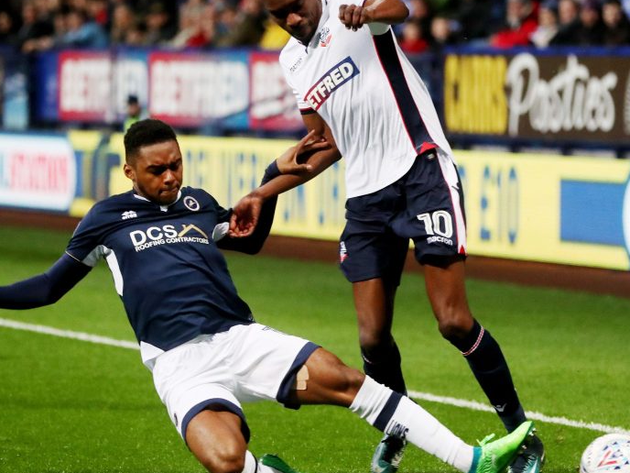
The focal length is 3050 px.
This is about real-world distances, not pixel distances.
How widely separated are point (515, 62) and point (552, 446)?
1406cm

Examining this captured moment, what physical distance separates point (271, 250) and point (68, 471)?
61.9ft

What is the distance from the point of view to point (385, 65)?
1279cm

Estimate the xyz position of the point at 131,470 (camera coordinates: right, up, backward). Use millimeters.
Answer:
(-816, -1040, -13569)

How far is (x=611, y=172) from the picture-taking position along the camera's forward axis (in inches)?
994

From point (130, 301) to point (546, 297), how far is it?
522 inches

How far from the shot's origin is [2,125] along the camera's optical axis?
40.8m

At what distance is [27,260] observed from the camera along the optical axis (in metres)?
30.8

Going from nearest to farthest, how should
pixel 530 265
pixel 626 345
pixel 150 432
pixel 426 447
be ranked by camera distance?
pixel 426 447 → pixel 150 432 → pixel 626 345 → pixel 530 265

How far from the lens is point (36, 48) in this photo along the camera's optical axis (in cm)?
4212

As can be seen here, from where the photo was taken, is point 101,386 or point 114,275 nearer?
point 114,275

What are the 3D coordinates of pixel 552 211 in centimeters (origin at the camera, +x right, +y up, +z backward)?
(205, 22, -2635)

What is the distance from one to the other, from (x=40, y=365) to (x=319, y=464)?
6.00 meters

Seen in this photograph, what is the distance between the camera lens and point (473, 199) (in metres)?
27.9

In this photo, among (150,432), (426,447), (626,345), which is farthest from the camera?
(626,345)

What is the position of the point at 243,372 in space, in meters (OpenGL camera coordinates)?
(-0.28, -0.54, -12.10)

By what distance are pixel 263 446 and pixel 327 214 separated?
51.8 ft

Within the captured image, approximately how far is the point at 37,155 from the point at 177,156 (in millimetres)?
25771

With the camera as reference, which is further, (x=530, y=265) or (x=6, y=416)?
(x=530, y=265)

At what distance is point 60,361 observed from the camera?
65.3 ft

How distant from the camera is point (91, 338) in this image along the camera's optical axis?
2179 centimetres

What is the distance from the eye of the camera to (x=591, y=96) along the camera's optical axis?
88.8ft
